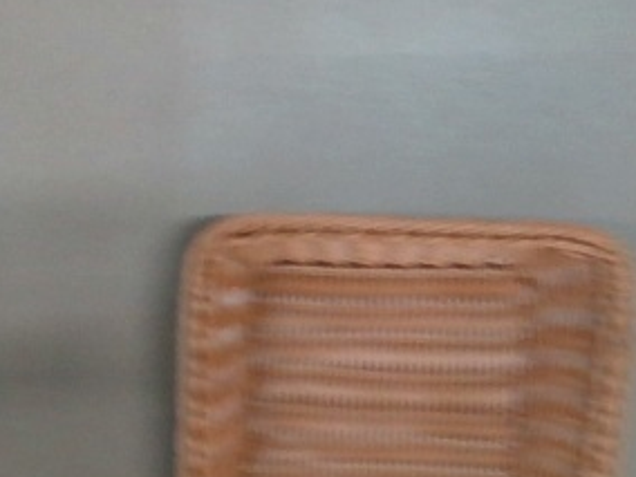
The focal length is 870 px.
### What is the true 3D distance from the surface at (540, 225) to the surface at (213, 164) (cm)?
around 19.1 cm

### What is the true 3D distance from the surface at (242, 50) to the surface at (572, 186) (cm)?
around 21.6 cm

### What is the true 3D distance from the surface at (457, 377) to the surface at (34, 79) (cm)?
around 31.9 cm

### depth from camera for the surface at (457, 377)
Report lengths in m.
around 0.554 m

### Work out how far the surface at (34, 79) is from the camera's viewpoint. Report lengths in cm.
around 50.9 cm

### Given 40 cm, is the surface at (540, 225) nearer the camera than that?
no

